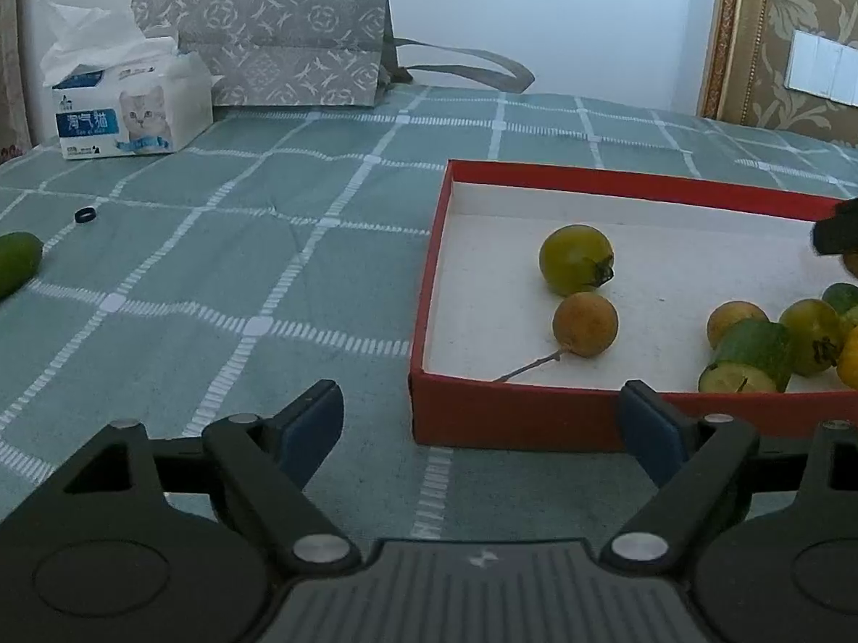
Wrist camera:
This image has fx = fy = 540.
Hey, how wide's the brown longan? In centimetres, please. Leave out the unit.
2.7

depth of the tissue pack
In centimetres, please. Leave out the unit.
36.9

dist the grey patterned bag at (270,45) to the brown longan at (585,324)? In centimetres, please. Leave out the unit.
44.2

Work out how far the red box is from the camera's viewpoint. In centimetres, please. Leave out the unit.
16.8

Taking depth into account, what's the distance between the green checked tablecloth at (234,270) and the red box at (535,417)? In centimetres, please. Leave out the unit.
17.8

